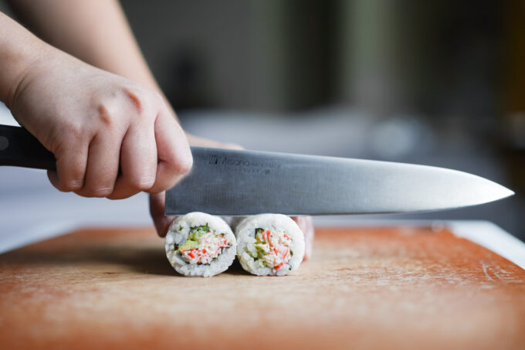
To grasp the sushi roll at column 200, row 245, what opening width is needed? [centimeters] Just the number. 4.3
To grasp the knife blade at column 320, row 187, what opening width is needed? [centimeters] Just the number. 3.7
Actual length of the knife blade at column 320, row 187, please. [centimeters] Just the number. 23.0
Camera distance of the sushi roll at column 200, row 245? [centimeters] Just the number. 44.7
